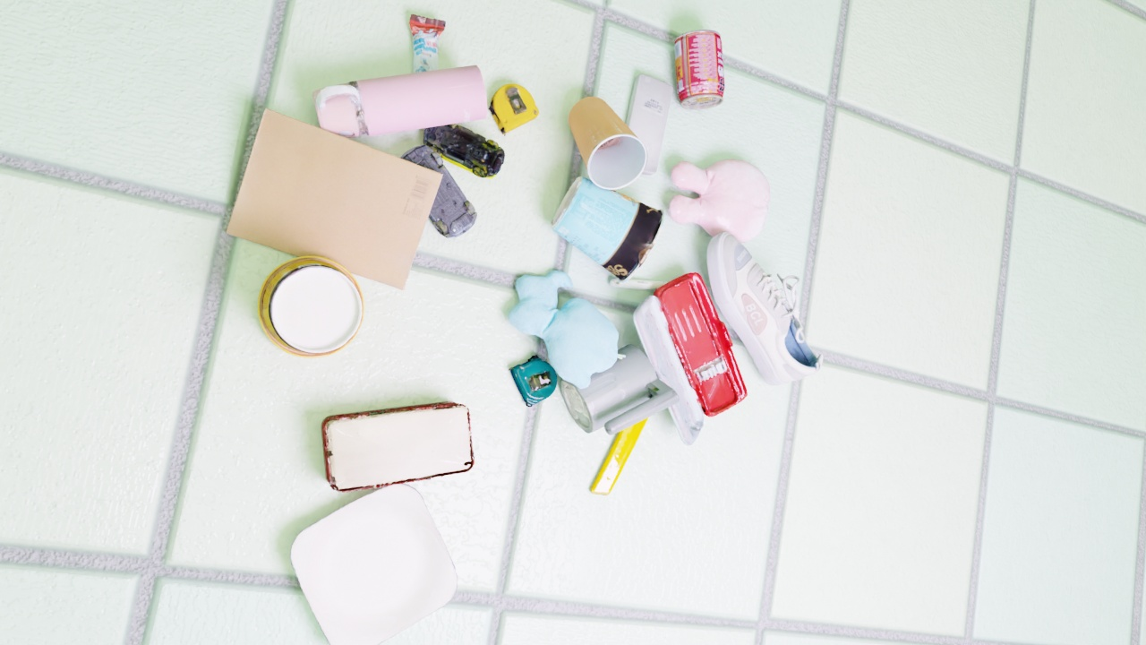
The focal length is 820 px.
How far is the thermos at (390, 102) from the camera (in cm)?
97.1
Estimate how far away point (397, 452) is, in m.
0.919
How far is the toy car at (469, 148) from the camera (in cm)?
103.4
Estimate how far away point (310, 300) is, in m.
0.850
